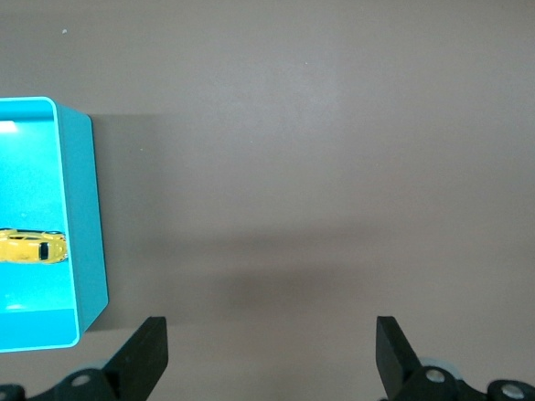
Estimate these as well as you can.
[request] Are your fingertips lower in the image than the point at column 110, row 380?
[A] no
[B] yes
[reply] A
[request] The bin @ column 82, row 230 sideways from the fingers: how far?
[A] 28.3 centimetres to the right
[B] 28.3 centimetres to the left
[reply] B
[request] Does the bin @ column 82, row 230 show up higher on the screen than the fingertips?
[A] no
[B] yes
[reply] B
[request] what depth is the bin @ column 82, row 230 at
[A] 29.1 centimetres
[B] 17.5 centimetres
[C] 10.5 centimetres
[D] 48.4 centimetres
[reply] D
